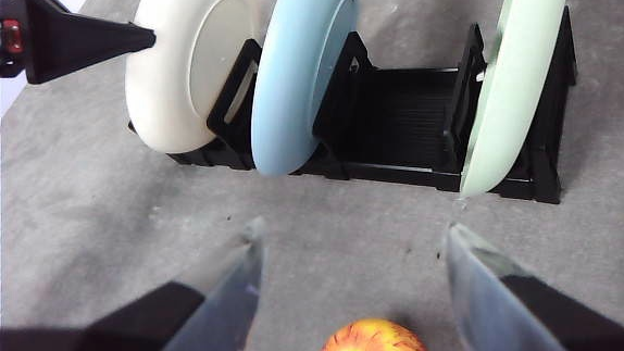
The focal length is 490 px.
Is the apple @ [381, 343] on the left or right of the gripper as seen in the photo? Answer in a sentence.
That's right.
Is the apple @ [381, 343] beyond where the jaws end up after a 15 cm advance along their pointing direction? Return a boolean.
False
